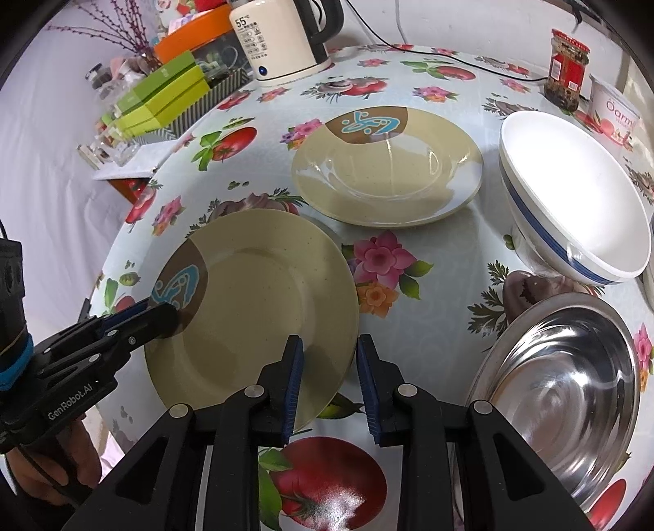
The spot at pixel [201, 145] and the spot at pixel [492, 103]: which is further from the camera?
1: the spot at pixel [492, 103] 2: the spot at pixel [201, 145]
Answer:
2
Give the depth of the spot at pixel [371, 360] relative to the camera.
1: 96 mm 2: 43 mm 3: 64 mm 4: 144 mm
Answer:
1
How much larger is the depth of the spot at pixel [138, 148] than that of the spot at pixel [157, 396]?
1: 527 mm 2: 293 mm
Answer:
2
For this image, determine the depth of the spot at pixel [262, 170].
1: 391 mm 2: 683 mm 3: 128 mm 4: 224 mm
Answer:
4
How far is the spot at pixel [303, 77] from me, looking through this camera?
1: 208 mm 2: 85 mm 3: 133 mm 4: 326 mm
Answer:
4
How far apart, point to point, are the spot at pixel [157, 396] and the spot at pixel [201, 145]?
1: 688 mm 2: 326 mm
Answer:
2
